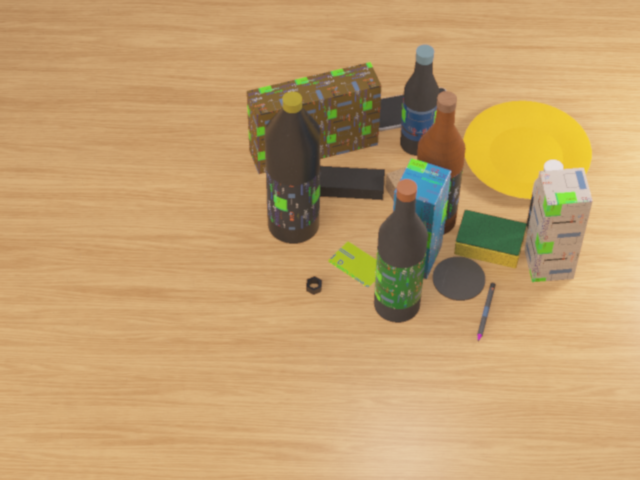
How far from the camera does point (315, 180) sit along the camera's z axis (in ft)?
7.92

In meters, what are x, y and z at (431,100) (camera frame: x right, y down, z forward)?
(0.187, -0.234, 2.527)

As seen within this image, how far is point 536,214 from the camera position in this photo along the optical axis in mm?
2397

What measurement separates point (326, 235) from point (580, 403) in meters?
0.51

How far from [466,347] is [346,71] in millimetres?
513

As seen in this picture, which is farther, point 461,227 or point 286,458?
point 461,227

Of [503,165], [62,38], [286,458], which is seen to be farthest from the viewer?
[62,38]

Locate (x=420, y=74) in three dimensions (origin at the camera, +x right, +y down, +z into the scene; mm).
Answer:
(166, -274, 2492)

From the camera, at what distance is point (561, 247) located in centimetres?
240.3

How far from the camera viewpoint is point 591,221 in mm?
2551

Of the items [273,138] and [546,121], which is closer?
[273,138]

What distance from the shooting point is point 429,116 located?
255.7 centimetres

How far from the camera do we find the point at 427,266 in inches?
96.33

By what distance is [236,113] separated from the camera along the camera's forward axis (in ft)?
8.83

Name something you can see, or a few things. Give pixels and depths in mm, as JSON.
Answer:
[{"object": "bottle", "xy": [400, 258], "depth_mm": 2285}]

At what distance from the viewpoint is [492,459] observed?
7.471 feet

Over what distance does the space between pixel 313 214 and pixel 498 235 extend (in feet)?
1.00

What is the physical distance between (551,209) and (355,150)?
448 mm
